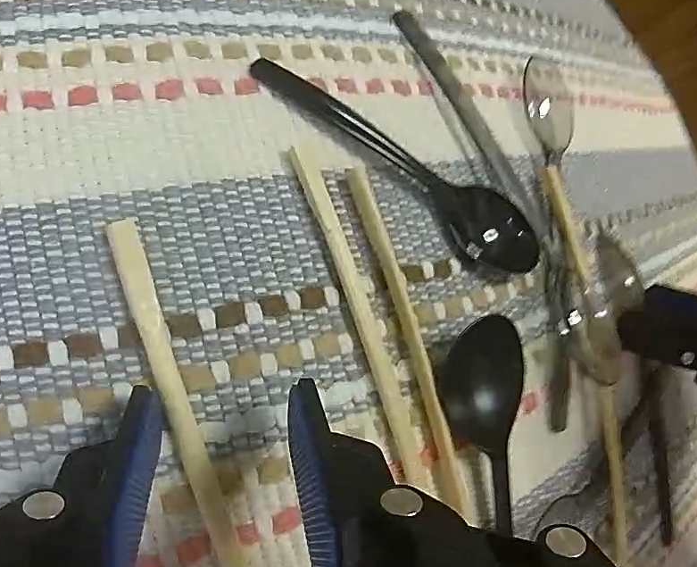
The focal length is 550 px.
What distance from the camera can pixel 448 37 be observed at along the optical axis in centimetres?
22.6

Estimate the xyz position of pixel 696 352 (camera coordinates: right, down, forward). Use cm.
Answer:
(15.0, 2.9, 19.8)

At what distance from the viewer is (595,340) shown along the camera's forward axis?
210 mm

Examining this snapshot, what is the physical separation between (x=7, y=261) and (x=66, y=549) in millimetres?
80

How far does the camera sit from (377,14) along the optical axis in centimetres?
20.5

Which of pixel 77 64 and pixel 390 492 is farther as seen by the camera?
pixel 77 64

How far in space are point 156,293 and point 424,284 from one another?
8.7cm

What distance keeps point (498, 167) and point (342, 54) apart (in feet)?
0.254

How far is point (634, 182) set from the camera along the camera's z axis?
0.948ft

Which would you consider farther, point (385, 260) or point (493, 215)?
point (493, 215)

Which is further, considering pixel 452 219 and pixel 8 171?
pixel 452 219

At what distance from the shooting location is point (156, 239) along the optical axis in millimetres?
134

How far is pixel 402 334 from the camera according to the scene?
169 mm

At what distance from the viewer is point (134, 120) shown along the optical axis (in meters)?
0.139

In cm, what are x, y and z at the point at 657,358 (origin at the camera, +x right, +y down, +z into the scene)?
(13.9, 3.3, 21.5)

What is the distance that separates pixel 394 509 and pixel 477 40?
0.223 m

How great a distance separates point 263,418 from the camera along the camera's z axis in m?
0.138
